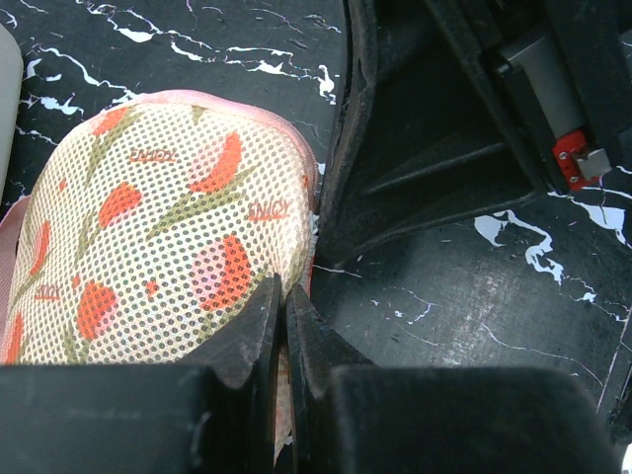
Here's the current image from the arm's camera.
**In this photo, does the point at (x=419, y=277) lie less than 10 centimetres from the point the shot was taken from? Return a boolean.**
false

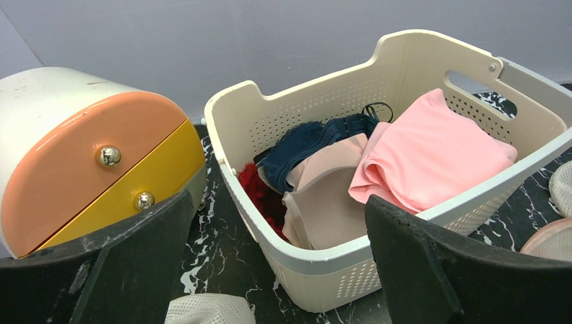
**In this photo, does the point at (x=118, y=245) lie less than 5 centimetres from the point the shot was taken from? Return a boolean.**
false

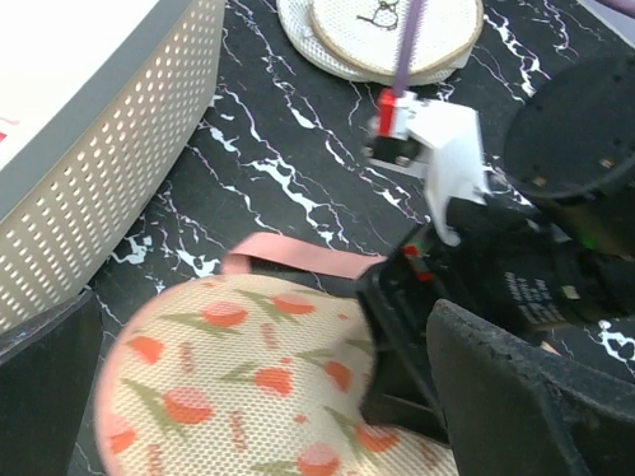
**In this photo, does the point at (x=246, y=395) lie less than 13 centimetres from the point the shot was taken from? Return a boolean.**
false

